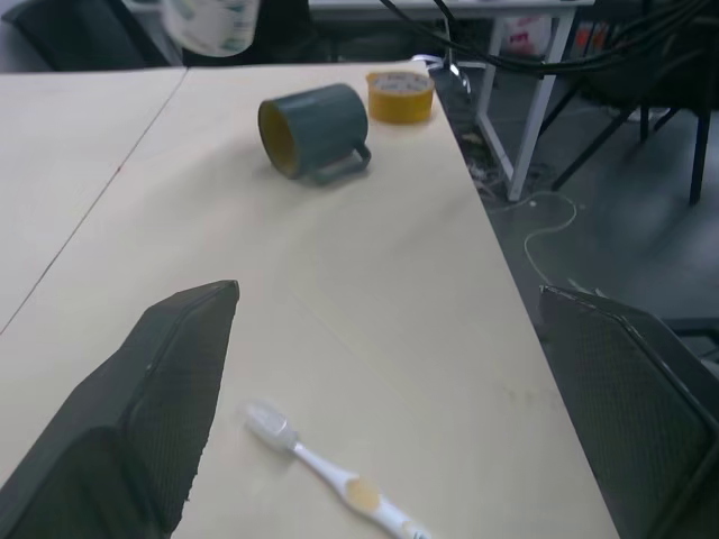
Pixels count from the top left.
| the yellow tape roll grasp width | 8.5 centimeters |
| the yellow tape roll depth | 57.0 centimeters |
